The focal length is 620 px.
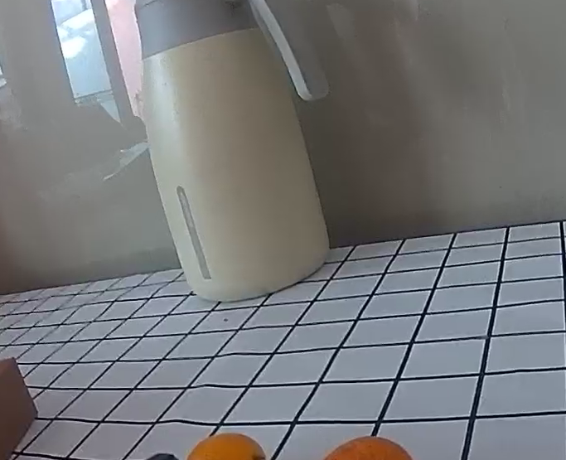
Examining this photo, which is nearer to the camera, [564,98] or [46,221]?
[564,98]

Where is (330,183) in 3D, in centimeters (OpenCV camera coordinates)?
(4.5, -4.5, 59.7)

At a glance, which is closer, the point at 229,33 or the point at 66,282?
the point at 229,33

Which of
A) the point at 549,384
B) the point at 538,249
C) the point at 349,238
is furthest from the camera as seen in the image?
the point at 349,238

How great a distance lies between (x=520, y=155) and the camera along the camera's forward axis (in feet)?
1.70

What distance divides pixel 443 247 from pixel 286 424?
247mm

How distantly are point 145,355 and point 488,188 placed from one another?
0.33 meters

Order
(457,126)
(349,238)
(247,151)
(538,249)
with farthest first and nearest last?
1. (349,238)
2. (457,126)
3. (247,151)
4. (538,249)

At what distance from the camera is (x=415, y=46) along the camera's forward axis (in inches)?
20.77

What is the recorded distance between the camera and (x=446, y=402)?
0.953 feet

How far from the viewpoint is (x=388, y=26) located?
0.53 meters

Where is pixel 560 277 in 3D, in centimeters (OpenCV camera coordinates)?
(18.6, 2.9, 38.8)

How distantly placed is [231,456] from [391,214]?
37.0 centimetres

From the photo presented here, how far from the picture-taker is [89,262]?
29.92 inches

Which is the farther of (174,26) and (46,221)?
(46,221)

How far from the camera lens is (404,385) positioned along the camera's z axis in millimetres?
319

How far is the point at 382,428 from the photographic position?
28.5 cm

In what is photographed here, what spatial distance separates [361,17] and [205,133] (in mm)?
184

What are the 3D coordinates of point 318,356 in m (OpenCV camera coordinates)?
(0.022, 0.079, 0.380)

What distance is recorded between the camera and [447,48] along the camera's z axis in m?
0.52

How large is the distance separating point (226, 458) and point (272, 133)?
0.30m

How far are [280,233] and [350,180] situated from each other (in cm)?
12.0

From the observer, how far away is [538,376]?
11.31 inches
